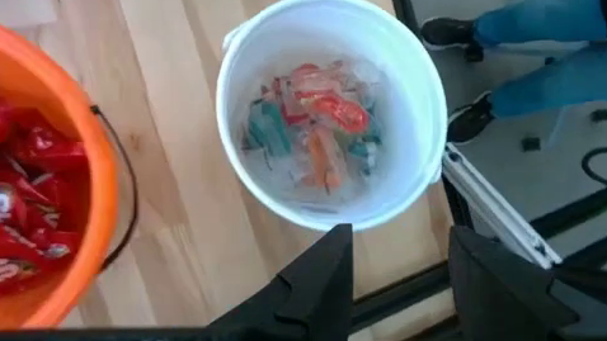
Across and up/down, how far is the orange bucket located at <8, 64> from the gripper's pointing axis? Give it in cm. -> left 17.6 / up 3.8
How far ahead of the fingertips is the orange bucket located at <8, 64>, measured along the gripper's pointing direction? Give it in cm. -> 9.7
